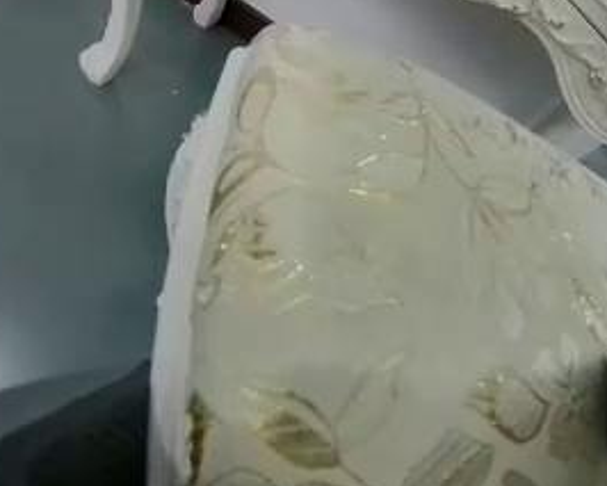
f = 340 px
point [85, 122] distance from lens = 56.4 centimetres
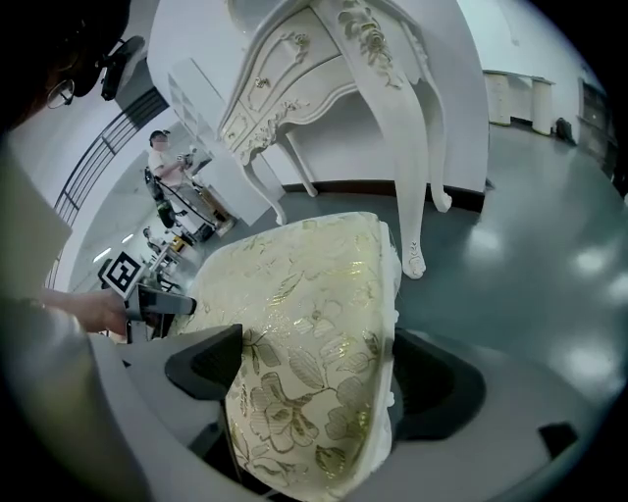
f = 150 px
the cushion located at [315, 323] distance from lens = 9.7 centimetres
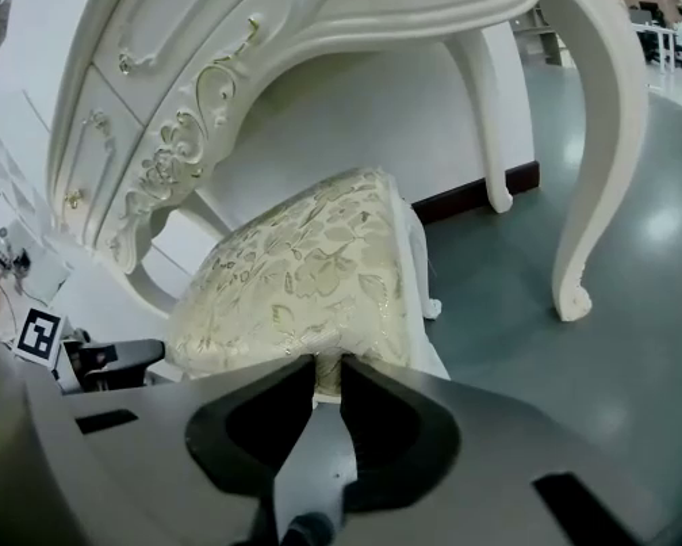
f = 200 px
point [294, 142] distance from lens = 50.2 centimetres
